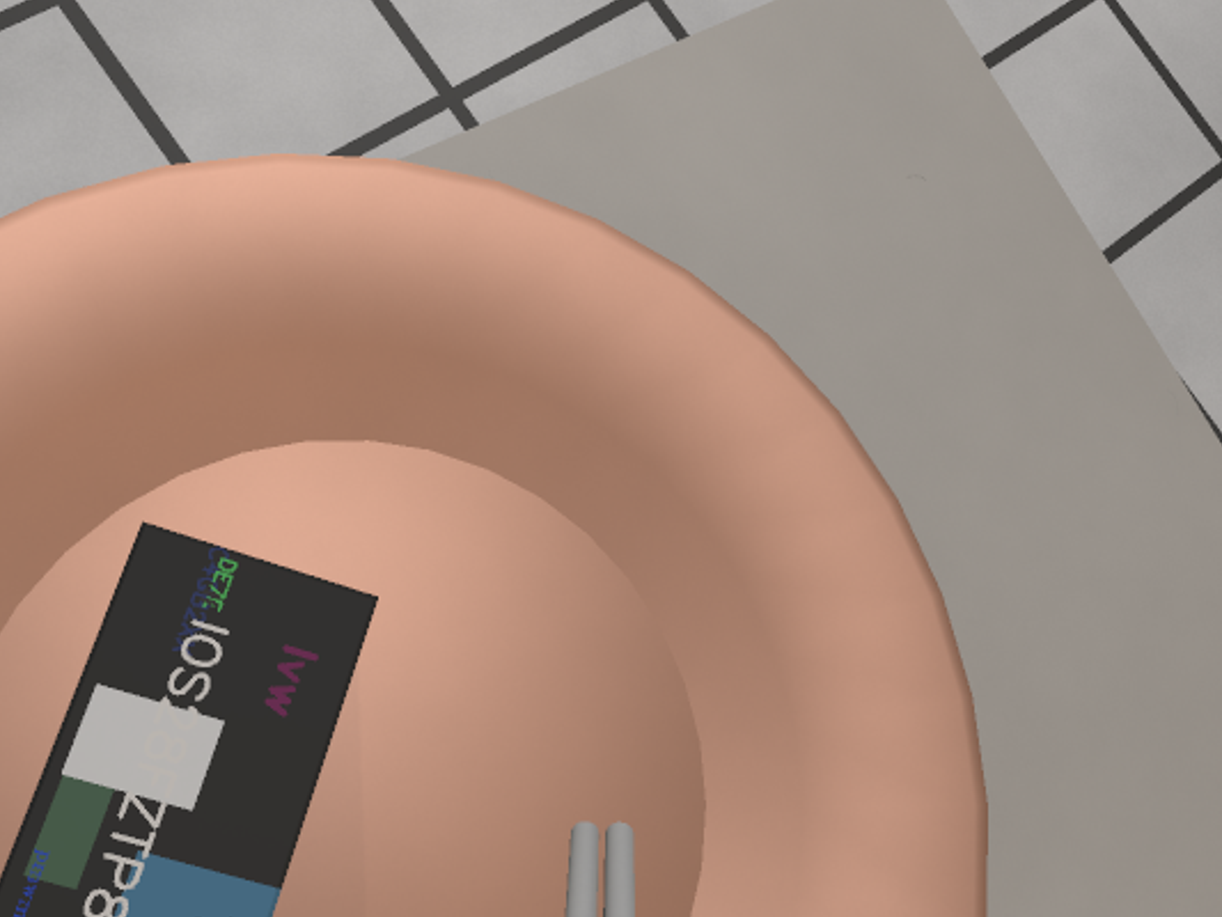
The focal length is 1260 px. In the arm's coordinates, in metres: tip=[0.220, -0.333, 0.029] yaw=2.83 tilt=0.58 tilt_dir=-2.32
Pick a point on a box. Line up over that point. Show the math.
Box: at (184, 762)
Going straight down, the gripper lands at: (455, 835)
Offset right in the picture ~ -0.050 m
Offset up in the picture ~ 0.012 m
Picture right, in the arm's axes = (cos(yaw), sin(yaw)) = (cos(2.83), sin(2.83)) = (-0.952, 0.307)
Picture up, in the arm's axes = (-sin(yaw), cos(yaw)) = (-0.307, -0.952)
Move = offset right * picture right + offset up * picture up = -0.050 * (-0.952, 0.307) + 0.012 * (-0.307, -0.952) = (0.044, -0.027) m
Goal = tip + move = (0.220, -0.333) + (0.044, -0.027) = (0.264, -0.360) m
Length of the move = sqrt(0.044**2 + (-0.027)**2) = 0.052 m
Lined up to begin with (within 0.02 m)? 0.052 >= 0.02, so no
